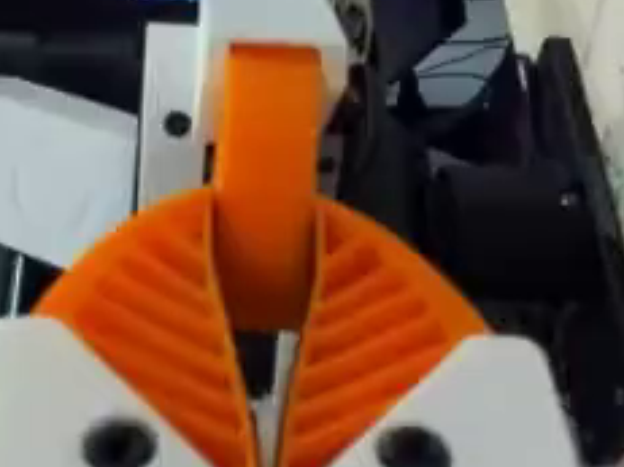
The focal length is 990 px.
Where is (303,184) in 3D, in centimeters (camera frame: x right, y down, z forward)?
(-0.2, -0.8, 16.5)

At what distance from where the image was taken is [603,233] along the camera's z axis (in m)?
0.434

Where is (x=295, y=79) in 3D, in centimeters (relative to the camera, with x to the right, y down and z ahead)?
(-0.3, -2.6, 16.6)

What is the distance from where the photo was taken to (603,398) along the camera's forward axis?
16.63 inches

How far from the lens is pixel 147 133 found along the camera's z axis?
27.7cm

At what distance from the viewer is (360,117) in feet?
1.308

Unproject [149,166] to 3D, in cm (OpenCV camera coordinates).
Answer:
(-4.7, -2.0, 28.1)

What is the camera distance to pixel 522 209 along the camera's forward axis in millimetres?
441

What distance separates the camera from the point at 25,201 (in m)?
0.328

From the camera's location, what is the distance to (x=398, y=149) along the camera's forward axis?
1.402 feet

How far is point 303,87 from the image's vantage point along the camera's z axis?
0.544 ft

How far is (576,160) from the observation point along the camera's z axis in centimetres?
46.2
